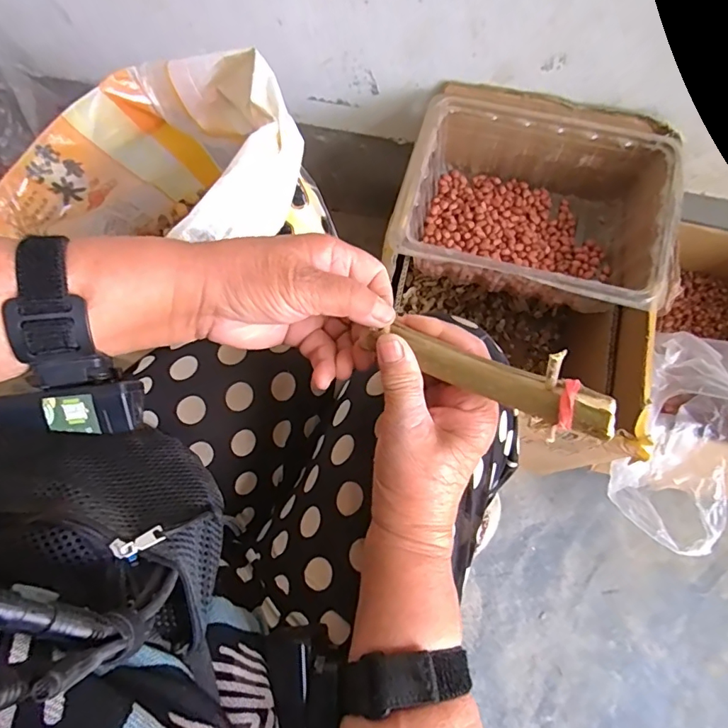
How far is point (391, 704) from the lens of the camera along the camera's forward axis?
0.757 ft

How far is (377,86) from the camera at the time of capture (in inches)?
25.72

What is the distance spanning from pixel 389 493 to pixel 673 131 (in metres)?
0.62

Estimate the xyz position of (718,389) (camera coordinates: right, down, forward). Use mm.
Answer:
(367, 27, 501)

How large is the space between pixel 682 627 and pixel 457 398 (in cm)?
72.4

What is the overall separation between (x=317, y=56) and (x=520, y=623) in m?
0.84

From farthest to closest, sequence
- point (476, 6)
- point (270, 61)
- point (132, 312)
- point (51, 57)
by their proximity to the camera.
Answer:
point (51, 57) > point (270, 61) > point (476, 6) > point (132, 312)

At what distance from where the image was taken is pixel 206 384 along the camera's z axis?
0.38m

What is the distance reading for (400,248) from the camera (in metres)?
0.58

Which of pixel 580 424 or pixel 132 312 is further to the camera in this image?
pixel 132 312

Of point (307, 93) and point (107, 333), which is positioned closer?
point (107, 333)

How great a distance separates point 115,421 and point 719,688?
90.8cm

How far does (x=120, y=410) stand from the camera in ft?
0.89

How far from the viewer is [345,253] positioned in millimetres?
298

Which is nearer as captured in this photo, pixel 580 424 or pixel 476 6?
pixel 580 424

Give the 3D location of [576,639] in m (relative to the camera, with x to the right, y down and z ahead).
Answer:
(0.309, 0.401, 0.705)

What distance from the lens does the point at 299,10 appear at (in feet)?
1.90

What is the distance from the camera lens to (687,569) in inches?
29.32

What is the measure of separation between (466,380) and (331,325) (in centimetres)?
10.4

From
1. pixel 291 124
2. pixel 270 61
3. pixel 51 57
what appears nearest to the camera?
pixel 291 124

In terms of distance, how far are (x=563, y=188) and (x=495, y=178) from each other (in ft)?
0.32

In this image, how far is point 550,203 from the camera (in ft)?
2.30

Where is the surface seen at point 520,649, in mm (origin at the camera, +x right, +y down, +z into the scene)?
(227, 414, 703)
